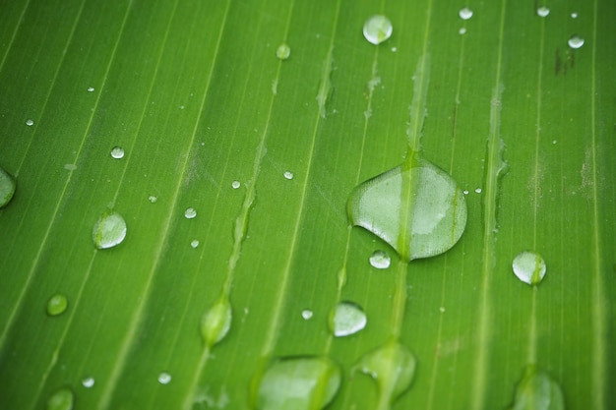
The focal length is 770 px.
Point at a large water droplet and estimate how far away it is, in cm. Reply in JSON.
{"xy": [411, 208], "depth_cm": 7.9}
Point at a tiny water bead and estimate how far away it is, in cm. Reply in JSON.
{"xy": [108, 230], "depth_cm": 7.7}
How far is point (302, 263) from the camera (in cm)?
7.7
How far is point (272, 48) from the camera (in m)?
0.088
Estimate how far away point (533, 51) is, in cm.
8.8
